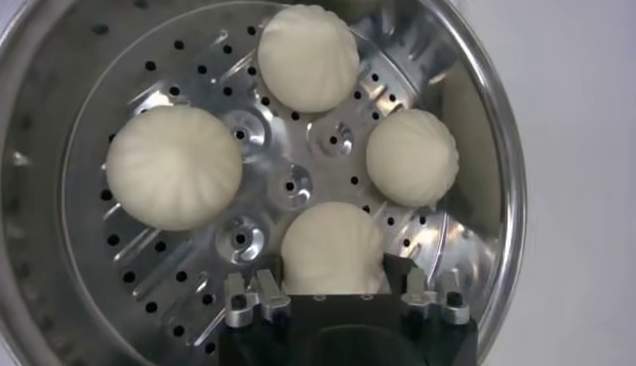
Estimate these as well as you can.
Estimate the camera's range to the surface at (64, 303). approximately 177 mm
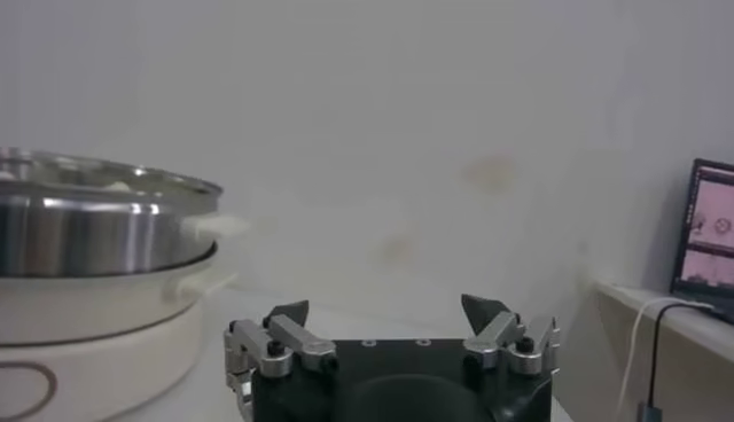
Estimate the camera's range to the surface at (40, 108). approximately 731 mm
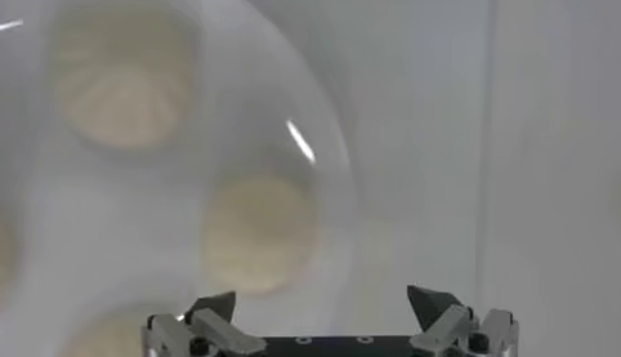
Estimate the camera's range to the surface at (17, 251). approximately 233 mm
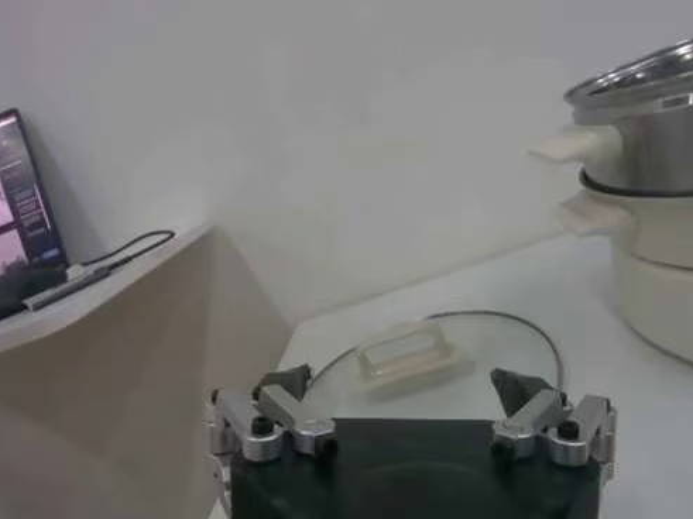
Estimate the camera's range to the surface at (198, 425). approximately 862 mm
